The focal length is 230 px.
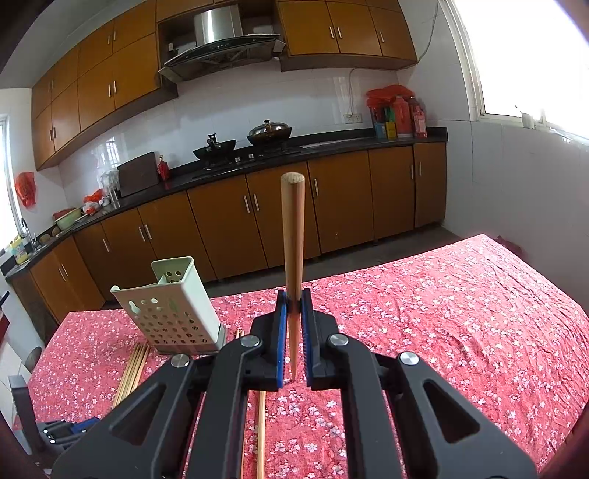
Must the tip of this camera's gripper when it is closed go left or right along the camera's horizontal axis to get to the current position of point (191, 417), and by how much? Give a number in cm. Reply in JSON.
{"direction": "left", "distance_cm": 3.1}

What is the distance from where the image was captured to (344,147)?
1.31 m

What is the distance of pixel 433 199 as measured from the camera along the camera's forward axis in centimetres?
156.1

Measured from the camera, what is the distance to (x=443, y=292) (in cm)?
32.7

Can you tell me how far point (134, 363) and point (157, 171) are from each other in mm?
1774

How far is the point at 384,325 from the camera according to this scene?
301mm

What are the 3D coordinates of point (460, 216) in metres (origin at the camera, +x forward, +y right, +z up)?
(1.459, 1.335, 0.184)

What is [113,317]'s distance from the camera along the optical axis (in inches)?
15.28

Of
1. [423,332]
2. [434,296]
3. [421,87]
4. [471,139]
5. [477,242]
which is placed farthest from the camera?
[421,87]

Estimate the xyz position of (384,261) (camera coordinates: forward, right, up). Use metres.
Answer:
(1.474, 0.619, -0.148)

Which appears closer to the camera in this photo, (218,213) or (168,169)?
(218,213)

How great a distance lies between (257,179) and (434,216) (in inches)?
56.40

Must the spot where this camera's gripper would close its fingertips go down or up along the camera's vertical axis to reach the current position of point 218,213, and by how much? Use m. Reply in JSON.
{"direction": "up", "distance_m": 0.193}

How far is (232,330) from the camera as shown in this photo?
1.119ft

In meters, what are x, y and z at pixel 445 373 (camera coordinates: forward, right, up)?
(0.198, 0.188, -0.165)

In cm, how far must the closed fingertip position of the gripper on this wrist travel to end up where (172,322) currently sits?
23.0

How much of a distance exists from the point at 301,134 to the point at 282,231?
2.882 feet

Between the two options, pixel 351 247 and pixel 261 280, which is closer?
pixel 261 280

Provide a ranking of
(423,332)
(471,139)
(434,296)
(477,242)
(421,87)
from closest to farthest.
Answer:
1. (423,332)
2. (434,296)
3. (477,242)
4. (471,139)
5. (421,87)

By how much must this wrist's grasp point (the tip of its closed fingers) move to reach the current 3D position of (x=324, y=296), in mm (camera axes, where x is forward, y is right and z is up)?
(258, 51, -64)

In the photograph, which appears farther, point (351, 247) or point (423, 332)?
point (351, 247)

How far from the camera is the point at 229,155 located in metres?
1.45

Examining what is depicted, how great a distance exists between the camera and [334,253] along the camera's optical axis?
1.68 meters

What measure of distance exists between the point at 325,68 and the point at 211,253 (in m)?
1.76

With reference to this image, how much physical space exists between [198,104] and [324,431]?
79.72 inches

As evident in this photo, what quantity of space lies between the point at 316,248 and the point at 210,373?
1518mm

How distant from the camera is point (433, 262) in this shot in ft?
1.34
